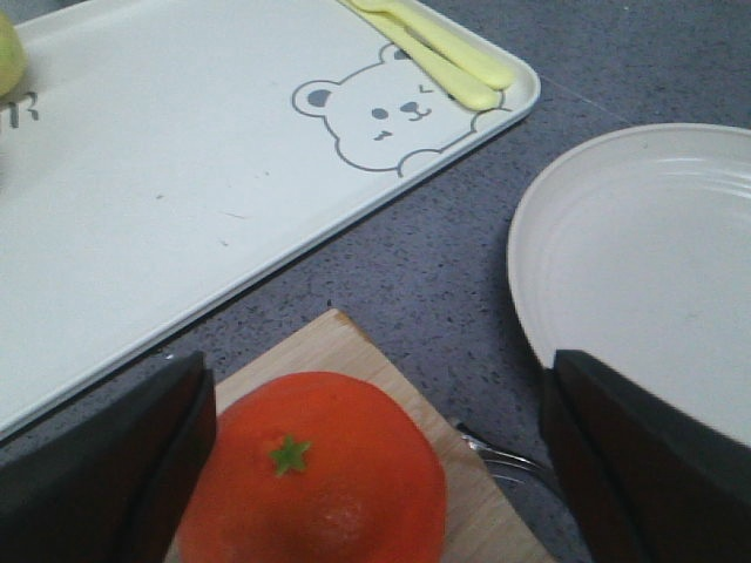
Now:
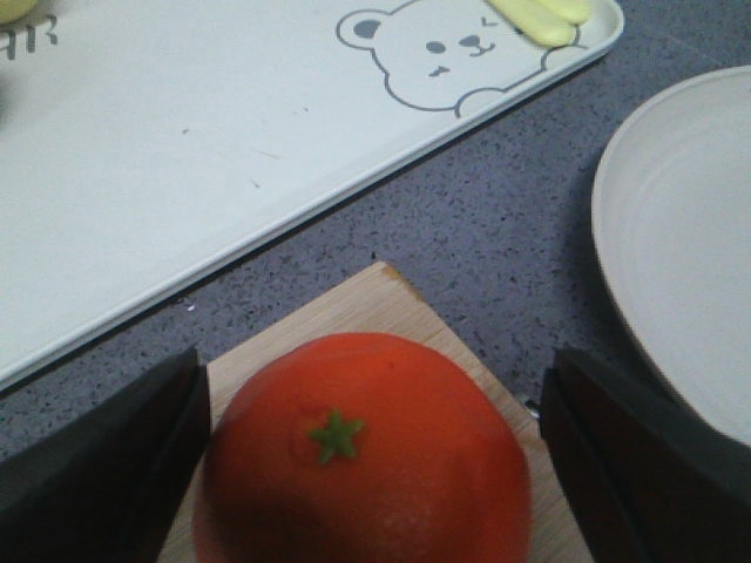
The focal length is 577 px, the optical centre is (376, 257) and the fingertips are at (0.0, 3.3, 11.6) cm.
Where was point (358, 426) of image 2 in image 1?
[307, 446]
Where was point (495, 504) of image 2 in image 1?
[413, 503]
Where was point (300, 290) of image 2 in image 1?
[266, 336]
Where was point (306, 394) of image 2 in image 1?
[266, 423]
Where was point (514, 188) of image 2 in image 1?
[449, 238]
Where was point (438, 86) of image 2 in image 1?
[382, 148]
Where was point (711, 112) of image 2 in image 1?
[612, 165]
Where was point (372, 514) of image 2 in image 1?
[317, 511]
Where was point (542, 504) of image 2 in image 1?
[466, 505]
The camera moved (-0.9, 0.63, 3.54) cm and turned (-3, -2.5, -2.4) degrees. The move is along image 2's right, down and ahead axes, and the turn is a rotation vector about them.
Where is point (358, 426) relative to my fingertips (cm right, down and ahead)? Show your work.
Same point in image 1: (307, 446)
Lens distortion: small
Without the rotation = (307, 446) rotated by (3, 2.5, 2.4) degrees = (326, 410)
Shift in x = 326 - 358 = -32 px
Pixels from centre = 326 - 376 = -50 px
Depth = (focal length × move right - pixels from centre × move ahead) / shift = (577 × (-0.9) - (-50) × 3.54) / (-32) = (-519.3 - (-177)) / (-32) = -342.3 / (-32) = 10.7 cm
Right of the camera = (x - centre x) × depth / focal length = (358 - 376) × 10.7 / 577 = -0.3 cm
Down from the camera = (y - centre y) × depth / focal length = (426 - 257) × 10.7 / 577 = 3.1 cm
From the fingertips = (right, down, depth) - fingertips = (-0.3, 3.1, 10.7) - (0.0, 3.3, 11.6) = (-0.3, -0.2, -0.9) cm
Would the fingertips close on that exact spot? yes
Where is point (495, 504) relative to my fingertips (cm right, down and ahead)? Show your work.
Same point in image 1: (413, 503)
Lens distortion: small
Without the rotation = (413, 503) rotated by (3, 2.5, 2.4) degrees = (428, 471)
Shift in x = 428 - 495 = -67 px
Pixels from centre = 428 - 376 = 52 px
Depth = (focal length × move right - pixels from centre × move ahead) / shift = (577 × (-0.9) - 52 × 3.54) / (-67) = (-519.3 - 184.08) / (-67) = -703.38 / (-67) = 10.5 cm
Right of the camera = (x - centre x) × depth / focal length = (495 - 376) × 10.5 / 577 = 2.2 cm
Down from the camera = (y - centre y) × depth / focal length = (504 - 257) × 10.5 / 577 = 4.5 cm
From the fingertips = (right, down, depth) - fingertips = (2.2, 4.5, 10.5) - (0.0, 3.3, 11.6) = (2.2, 1.2, -1.1) cm
Would the fingertips close on that exact spot? maybe
